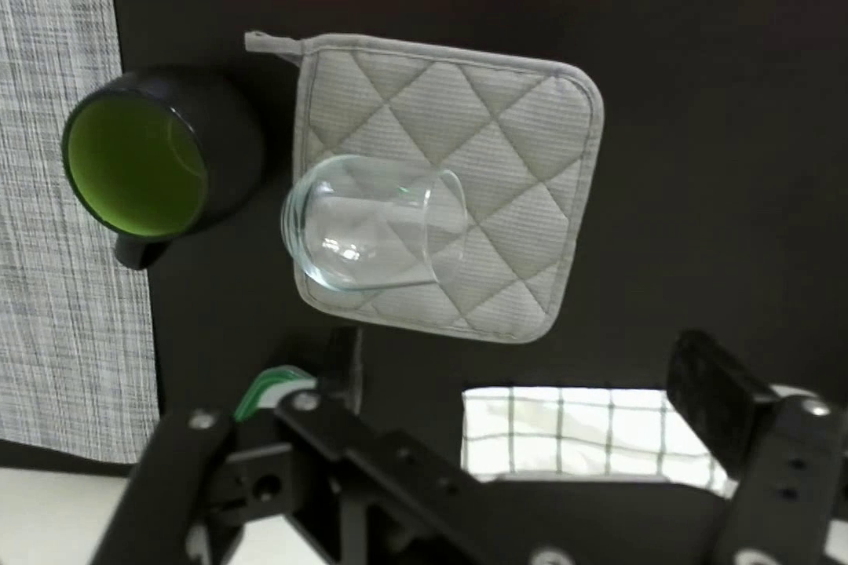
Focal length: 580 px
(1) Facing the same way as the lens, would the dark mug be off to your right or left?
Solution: Left.
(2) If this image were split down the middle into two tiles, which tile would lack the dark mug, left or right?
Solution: Right.
